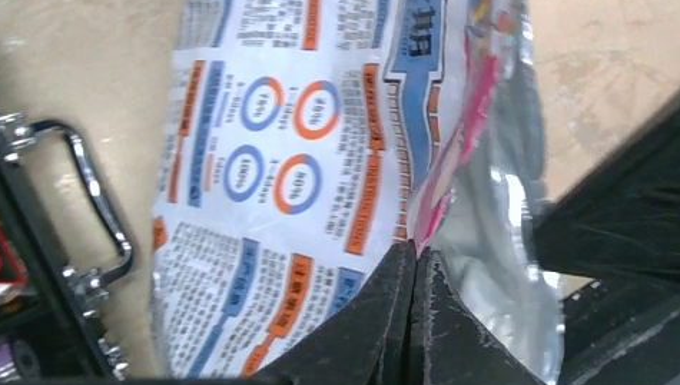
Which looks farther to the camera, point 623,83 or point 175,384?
point 623,83

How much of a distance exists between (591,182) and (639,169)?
0.039ft

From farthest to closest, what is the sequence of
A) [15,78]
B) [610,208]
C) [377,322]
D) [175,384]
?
[15,78]
[610,208]
[377,322]
[175,384]

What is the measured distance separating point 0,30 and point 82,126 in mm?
70

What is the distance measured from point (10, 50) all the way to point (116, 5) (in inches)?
2.54

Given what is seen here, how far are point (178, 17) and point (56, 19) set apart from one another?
6.8 cm

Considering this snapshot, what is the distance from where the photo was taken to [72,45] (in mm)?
403

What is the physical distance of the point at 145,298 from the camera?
0.420 m

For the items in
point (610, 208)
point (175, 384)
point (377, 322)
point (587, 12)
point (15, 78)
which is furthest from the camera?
point (587, 12)

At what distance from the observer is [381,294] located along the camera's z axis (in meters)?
0.111

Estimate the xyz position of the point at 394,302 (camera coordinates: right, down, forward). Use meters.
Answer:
(0.010, 0.019, 0.107)

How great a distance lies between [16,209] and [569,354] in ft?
1.279

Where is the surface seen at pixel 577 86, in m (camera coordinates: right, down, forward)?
(0.190, -0.085, 0.467)

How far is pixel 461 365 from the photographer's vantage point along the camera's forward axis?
80mm

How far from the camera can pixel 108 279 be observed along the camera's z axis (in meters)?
0.390

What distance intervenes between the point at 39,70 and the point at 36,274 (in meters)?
0.122

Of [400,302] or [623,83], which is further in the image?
[623,83]

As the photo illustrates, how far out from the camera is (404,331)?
0.315ft

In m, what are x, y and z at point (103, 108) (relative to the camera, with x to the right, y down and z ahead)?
(-0.143, -0.053, 0.408)

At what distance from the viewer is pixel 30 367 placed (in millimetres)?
385

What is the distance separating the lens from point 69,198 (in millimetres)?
406

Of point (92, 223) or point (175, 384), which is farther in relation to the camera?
point (92, 223)

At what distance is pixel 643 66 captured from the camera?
47.7 cm
